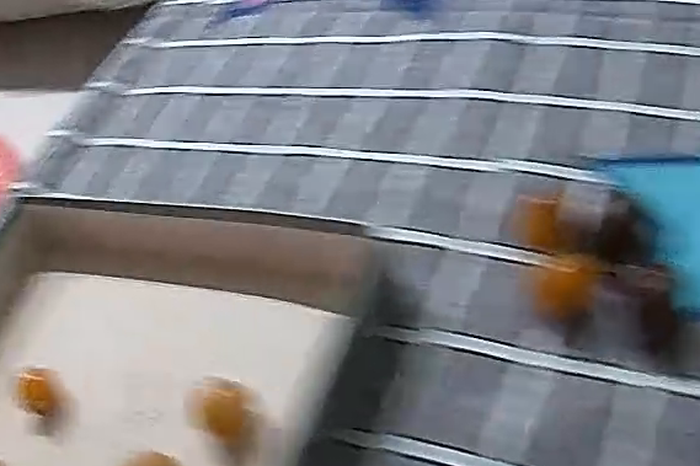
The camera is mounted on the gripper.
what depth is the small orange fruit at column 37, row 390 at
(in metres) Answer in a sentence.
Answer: The small orange fruit at column 37, row 390 lies at roughly 0.292 m from the camera.
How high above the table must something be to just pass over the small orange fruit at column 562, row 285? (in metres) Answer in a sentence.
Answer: Measured up from the table, the highest point of the small orange fruit at column 562, row 285 is at 0.018 m.
